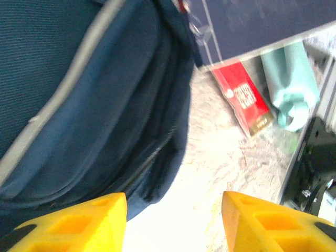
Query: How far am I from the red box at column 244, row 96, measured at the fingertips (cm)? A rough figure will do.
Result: Approximately 28 cm
